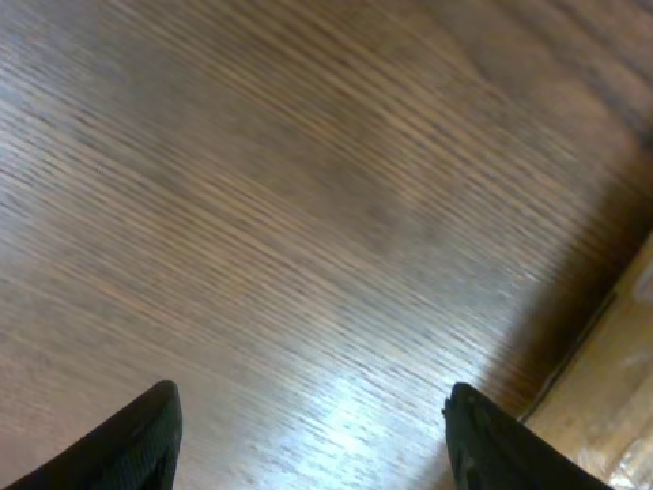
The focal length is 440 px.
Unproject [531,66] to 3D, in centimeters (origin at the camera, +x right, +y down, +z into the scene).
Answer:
(4.7, -4.1, 10.2)

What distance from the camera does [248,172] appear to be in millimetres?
110

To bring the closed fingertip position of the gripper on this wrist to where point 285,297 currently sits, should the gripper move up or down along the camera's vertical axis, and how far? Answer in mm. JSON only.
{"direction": "up", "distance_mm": 20}

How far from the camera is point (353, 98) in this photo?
10.4 centimetres

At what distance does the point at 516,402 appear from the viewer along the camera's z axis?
5.45 inches

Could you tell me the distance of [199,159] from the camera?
0.11 meters

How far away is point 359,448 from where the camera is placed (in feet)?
0.48

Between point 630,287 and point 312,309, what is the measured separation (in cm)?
8.3

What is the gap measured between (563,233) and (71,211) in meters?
0.13

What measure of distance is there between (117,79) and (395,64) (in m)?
0.07

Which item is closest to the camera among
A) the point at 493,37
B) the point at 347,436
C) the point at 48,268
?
the point at 493,37

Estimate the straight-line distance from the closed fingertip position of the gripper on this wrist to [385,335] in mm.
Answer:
40

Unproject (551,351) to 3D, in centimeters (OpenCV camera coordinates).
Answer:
(6.6, 3.1, 13.1)

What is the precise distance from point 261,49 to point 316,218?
1.67 inches

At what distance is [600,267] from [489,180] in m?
0.04

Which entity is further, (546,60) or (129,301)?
(129,301)

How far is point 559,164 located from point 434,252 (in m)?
0.04

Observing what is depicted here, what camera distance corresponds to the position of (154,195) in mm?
112

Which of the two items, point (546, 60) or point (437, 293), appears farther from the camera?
point (437, 293)

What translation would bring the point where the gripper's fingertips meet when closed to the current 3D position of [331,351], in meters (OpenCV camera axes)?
(0.005, -0.003, 0.036)

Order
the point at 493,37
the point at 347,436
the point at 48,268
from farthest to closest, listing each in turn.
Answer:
the point at 347,436 → the point at 48,268 → the point at 493,37

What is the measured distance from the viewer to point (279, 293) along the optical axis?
12.3 cm

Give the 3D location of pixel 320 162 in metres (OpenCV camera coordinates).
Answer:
(-0.002, -0.020, 0.109)

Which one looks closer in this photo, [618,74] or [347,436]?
[618,74]

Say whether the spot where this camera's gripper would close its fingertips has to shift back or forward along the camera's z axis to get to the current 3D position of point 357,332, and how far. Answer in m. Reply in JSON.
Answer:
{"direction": "forward", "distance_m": 0.033}

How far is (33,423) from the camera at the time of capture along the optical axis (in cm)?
14.1

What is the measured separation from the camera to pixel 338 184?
0.11 metres
